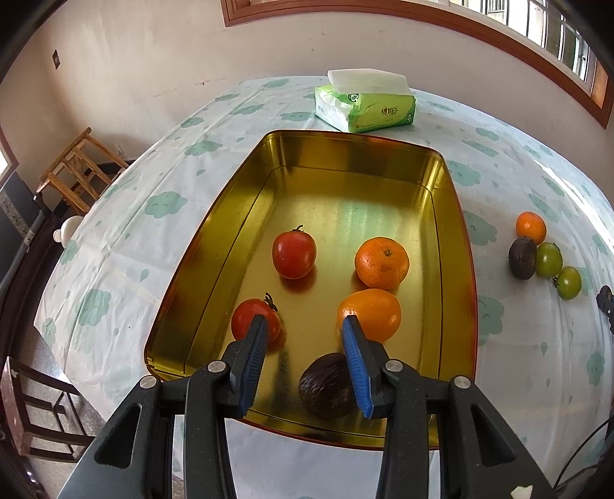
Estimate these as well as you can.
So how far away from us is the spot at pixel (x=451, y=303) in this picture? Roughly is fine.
~5 in.

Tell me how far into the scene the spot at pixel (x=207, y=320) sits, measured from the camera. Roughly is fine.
~6 in.

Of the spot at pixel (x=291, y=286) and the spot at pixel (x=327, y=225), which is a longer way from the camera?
The spot at pixel (x=327, y=225).

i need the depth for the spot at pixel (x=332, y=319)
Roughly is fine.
~6 in.

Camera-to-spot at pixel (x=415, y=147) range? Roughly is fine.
~7 in.

